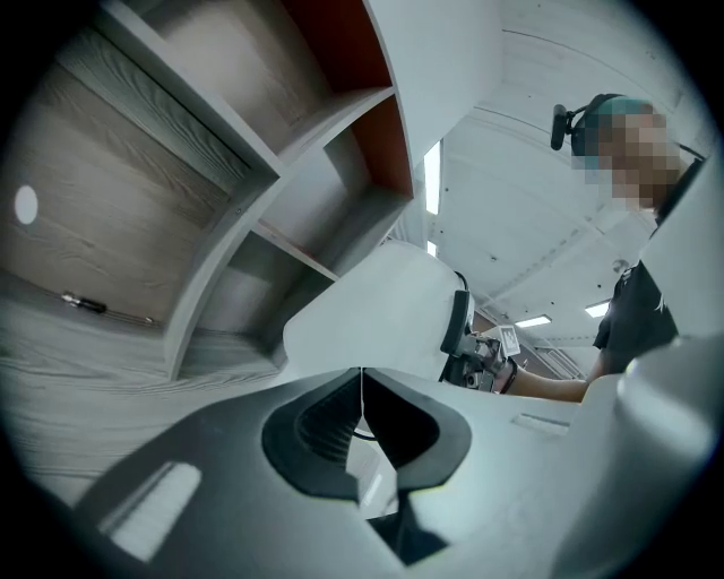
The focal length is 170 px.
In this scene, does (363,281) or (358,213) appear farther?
(358,213)

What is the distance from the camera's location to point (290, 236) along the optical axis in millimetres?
351

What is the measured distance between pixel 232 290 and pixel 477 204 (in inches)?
106.88

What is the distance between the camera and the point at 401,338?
14.4cm

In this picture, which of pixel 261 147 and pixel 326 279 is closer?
pixel 261 147

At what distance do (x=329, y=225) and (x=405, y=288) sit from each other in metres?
0.33

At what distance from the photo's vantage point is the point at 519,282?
92.45 inches

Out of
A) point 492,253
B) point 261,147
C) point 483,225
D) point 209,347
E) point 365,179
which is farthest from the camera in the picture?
point 492,253

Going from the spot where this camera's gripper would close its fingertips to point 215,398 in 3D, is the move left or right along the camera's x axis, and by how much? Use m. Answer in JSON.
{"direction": "left", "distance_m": 0.250}

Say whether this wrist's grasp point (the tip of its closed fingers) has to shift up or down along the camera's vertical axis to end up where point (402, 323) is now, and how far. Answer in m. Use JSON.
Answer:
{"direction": "up", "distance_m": 0.022}

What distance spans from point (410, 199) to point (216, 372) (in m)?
0.56

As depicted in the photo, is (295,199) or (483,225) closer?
(295,199)

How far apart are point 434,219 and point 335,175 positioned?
10.378 ft

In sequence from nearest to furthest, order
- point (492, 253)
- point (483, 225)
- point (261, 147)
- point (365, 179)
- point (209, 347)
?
point (261, 147)
point (209, 347)
point (365, 179)
point (483, 225)
point (492, 253)

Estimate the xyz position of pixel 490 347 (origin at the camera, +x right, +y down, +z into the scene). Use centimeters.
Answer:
(26.5, 12.2, 29.0)

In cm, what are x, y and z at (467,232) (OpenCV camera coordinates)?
(182.6, -95.2, 256.1)

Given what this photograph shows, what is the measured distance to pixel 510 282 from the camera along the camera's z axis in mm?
2676

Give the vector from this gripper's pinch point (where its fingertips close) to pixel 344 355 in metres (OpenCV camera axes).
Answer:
(-0.022, 0.006, 0.034)

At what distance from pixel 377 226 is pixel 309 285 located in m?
0.22

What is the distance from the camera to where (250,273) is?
12.96 inches

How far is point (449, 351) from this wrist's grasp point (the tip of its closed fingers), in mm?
78

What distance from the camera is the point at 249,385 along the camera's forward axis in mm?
283

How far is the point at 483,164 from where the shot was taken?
1.36 meters

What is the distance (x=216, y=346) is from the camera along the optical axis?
0.971ft

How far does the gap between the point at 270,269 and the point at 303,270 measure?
0.09m

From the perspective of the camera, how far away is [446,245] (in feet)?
11.29

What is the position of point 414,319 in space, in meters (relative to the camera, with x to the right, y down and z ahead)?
(0.048, 0.028, 0.147)
